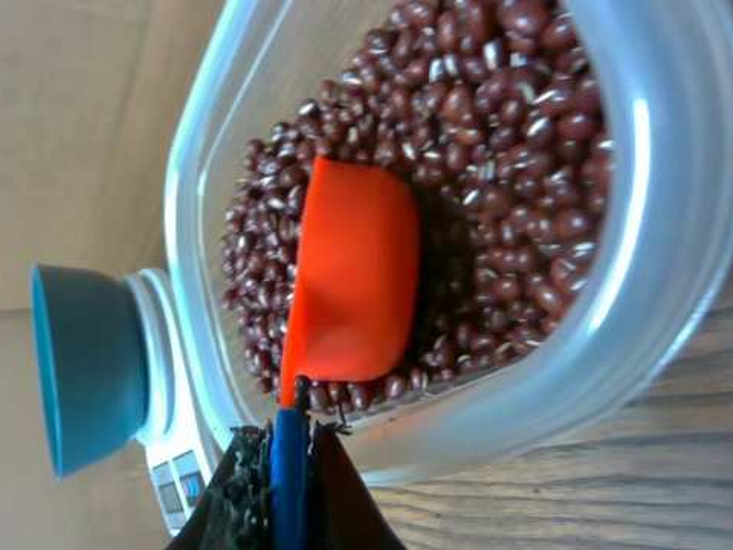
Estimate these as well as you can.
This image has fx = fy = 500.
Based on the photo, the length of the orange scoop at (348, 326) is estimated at 5.5 cm.
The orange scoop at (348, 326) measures 3.0 cm across.
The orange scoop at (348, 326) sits 11.8 cm from the camera.
